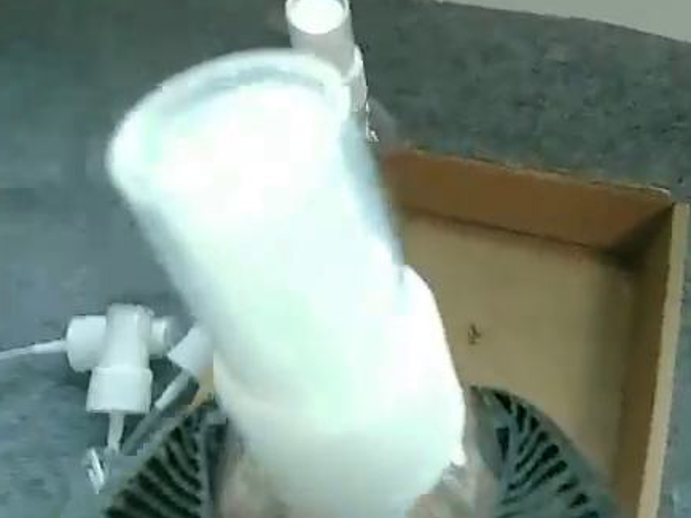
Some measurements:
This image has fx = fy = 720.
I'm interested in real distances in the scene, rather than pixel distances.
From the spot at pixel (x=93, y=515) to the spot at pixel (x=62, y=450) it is 8.8 inches.
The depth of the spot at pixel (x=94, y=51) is 16.6 inches.
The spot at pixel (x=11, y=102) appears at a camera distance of 15.9 inches.
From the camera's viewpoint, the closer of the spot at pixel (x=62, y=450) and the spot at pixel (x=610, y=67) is the spot at pixel (x=62, y=450).
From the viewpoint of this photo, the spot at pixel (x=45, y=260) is 13.4 inches away.
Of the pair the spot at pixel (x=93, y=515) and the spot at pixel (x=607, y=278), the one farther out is the spot at pixel (x=607, y=278).
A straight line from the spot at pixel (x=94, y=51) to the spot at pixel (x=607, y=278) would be 12.1 inches long.
